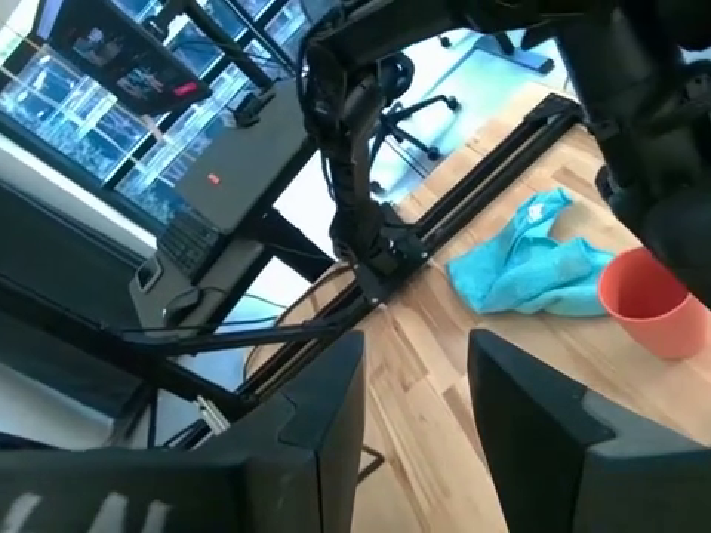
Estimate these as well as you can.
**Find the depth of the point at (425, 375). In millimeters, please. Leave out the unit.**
641

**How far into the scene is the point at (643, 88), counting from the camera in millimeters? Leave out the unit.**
269

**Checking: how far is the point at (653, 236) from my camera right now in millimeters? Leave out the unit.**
266

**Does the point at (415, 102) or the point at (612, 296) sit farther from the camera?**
point at (415, 102)

